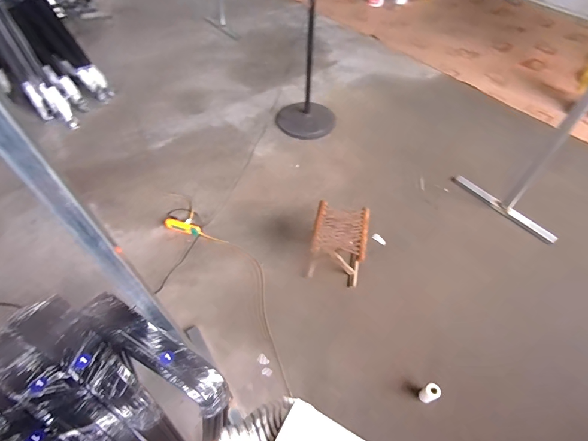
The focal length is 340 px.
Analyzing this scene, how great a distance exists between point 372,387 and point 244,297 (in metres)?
0.669

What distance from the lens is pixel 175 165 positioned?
7.207ft

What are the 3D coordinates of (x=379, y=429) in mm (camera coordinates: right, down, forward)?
(325, 796, 1243)

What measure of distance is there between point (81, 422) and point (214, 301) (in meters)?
1.036

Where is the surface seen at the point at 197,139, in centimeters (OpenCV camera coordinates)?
(-69.0, -57.2, 242.2)

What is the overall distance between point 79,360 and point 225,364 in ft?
2.997

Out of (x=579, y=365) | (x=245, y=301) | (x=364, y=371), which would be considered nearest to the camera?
(x=364, y=371)

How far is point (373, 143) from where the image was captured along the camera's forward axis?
7.587 ft

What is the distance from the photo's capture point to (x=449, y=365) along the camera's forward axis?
149.6cm

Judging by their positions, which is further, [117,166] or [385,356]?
[117,166]

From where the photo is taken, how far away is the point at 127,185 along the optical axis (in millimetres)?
2137

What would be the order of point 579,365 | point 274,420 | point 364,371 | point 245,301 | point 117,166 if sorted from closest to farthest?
point 274,420, point 364,371, point 245,301, point 579,365, point 117,166

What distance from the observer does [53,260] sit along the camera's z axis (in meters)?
1.813

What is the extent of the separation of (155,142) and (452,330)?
213.5cm

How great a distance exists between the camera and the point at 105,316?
63.4cm

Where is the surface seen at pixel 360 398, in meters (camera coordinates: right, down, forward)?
(0.254, 0.676, 1.248)

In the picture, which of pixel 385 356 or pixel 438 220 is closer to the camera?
pixel 385 356

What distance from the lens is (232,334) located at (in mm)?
1463

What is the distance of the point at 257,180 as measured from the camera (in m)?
2.141

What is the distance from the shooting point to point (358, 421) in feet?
4.036

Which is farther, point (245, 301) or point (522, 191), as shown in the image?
point (522, 191)

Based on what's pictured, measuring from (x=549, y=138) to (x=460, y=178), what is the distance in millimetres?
466

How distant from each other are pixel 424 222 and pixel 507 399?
103.5 centimetres
